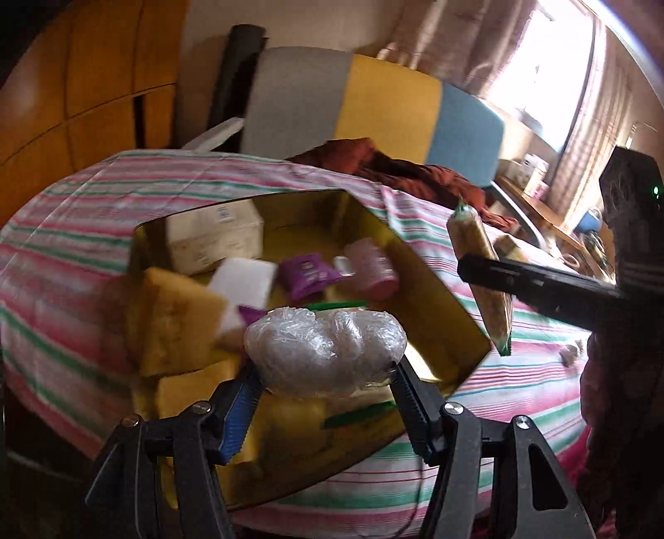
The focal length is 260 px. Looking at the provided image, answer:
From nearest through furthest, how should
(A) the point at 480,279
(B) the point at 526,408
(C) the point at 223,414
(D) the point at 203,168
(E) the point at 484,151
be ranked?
(C) the point at 223,414 → (A) the point at 480,279 → (B) the point at 526,408 → (D) the point at 203,168 → (E) the point at 484,151

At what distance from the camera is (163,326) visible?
0.15 meters

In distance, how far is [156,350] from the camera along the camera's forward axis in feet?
0.47

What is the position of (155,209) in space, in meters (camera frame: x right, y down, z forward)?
(-0.269, -0.127, 0.324)

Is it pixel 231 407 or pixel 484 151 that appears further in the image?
pixel 484 151

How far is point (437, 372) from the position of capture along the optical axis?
23.1cm

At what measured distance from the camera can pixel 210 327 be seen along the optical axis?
17.3 centimetres

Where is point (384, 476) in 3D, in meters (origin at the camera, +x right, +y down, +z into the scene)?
(0.045, 0.144, 0.155)

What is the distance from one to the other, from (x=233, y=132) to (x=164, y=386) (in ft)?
3.10

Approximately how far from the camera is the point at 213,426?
0.07m

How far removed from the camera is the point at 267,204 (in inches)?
11.67

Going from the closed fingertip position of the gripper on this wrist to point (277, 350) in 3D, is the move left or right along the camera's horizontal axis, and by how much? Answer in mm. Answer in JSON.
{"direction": "left", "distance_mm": 20}

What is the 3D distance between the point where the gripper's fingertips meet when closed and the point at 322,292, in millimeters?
134

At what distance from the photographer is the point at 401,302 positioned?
0.28 metres

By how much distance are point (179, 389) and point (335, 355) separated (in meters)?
0.12

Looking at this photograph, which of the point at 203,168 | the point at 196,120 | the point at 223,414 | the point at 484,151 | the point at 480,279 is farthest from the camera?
the point at 196,120

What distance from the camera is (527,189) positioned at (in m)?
1.02

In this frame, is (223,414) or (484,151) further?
(484,151)

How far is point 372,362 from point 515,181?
163.1 centimetres

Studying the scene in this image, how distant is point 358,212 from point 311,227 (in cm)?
6.8

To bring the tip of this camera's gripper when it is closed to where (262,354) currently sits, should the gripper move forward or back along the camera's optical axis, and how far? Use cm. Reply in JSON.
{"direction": "back", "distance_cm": 3.0}

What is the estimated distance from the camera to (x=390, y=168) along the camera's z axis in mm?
617

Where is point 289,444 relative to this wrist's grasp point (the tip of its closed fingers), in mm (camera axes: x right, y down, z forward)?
(-27, 81, 35)

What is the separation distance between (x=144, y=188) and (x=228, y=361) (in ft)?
1.35

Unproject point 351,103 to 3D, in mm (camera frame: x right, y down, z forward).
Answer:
(98, -722, 795)

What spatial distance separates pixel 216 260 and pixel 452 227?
0.23m
